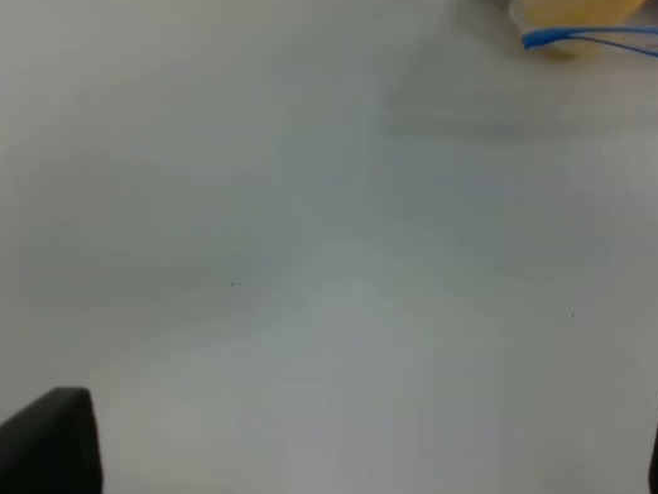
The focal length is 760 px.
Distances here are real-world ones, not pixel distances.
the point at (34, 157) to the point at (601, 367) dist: 14 inches
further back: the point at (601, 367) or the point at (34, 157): the point at (34, 157)
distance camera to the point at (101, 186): 19 inches
